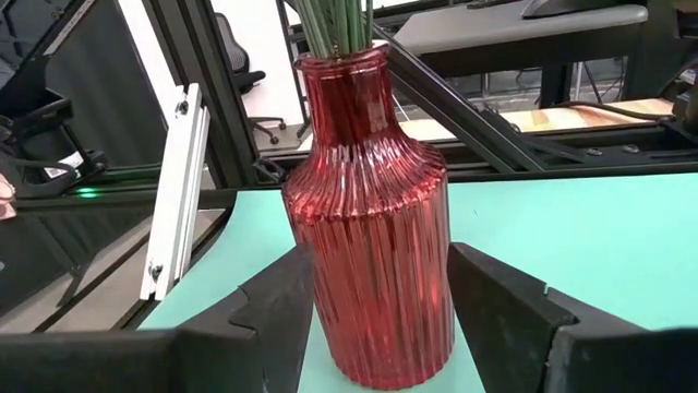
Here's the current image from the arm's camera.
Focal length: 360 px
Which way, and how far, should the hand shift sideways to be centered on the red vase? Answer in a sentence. It comes to 0.3 in to the left.
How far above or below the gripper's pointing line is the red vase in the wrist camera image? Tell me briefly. Looks like 0.8 in up.
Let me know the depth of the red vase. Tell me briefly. 4.2 in from the camera.
